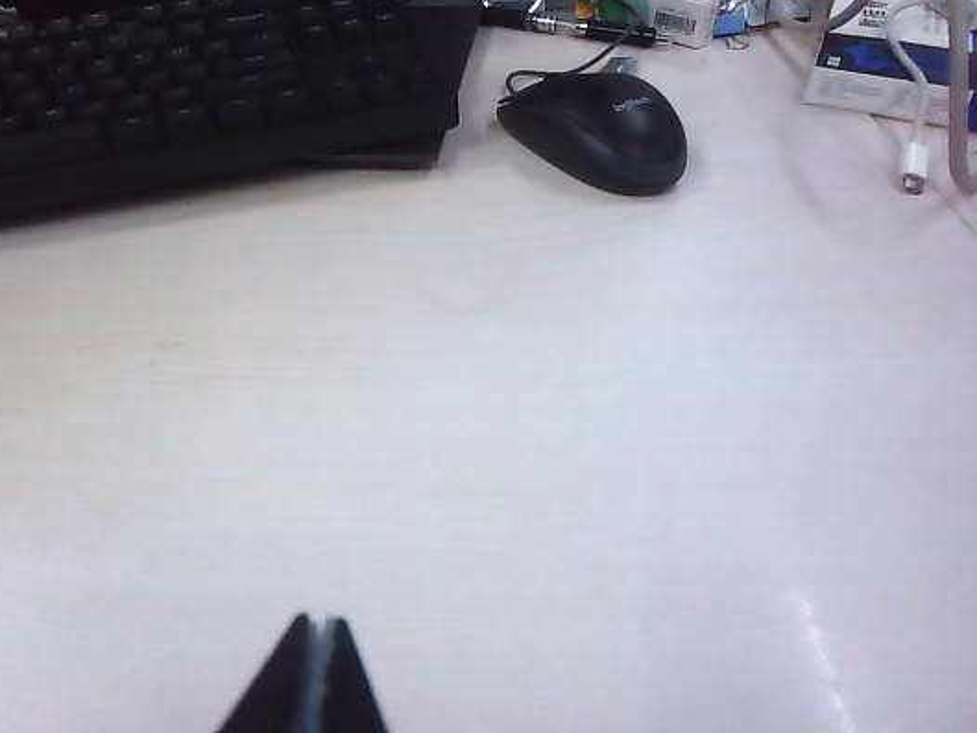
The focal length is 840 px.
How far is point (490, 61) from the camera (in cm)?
52.7
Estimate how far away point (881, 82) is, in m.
0.44
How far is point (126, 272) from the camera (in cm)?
36.2
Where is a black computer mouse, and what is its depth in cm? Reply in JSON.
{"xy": [593, 132], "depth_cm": 38.9}
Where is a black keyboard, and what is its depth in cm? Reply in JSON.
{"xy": [111, 89], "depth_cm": 40.4}
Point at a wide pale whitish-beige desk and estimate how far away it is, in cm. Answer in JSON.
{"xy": [405, 421], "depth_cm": 28.6}
